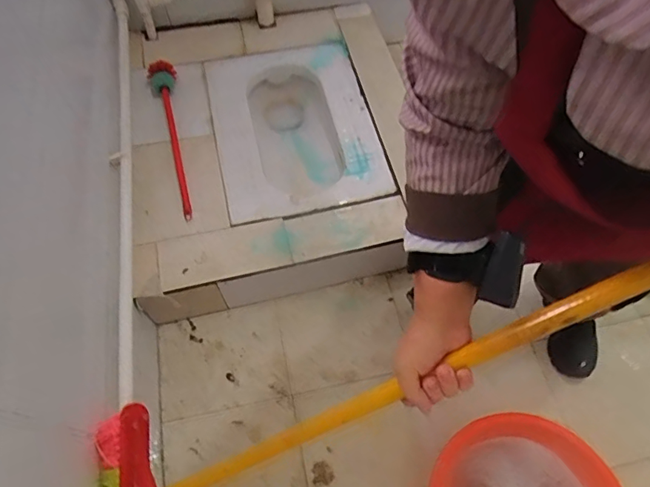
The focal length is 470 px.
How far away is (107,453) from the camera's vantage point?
2.375 ft

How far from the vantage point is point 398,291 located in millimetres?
1226

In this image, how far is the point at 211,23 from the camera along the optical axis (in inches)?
58.32

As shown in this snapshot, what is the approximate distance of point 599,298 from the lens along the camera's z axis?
16.16 inches

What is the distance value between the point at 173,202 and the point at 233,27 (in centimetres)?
65.5

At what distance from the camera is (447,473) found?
96.0 cm

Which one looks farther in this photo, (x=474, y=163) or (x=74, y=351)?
(x=74, y=351)

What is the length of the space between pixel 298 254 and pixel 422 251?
0.691m

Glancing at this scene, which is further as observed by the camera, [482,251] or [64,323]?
[64,323]

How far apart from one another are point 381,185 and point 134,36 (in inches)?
32.94

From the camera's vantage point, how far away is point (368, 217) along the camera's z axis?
115.3 cm

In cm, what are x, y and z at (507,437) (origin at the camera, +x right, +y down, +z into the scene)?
(38.7, 41.3, 100.1)

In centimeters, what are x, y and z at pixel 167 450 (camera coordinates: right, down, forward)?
(-35.1, 46.3, 105.1)

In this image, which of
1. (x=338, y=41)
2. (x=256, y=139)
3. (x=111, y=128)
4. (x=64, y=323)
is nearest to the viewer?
(x=64, y=323)

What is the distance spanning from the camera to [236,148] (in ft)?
4.382

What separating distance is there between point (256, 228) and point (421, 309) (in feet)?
2.468

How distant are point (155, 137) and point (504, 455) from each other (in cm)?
113.8

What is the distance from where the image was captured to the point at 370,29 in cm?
149.6

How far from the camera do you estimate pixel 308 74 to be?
58.53 inches

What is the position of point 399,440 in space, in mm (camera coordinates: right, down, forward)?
(170, 447, 1072)

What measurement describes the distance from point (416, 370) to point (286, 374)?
713 millimetres

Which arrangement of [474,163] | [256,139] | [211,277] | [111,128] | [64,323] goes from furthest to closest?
[256,139]
[111,128]
[211,277]
[64,323]
[474,163]
